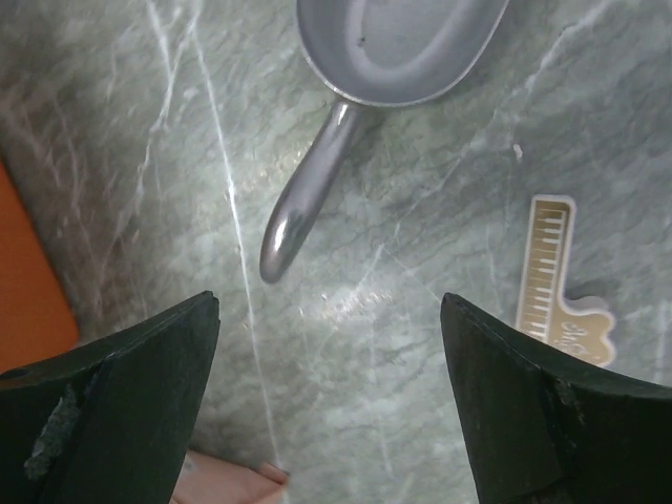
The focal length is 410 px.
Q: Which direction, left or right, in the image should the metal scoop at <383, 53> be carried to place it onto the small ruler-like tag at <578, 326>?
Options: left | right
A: right
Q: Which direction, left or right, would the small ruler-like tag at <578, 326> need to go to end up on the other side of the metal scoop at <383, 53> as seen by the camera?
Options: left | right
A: left
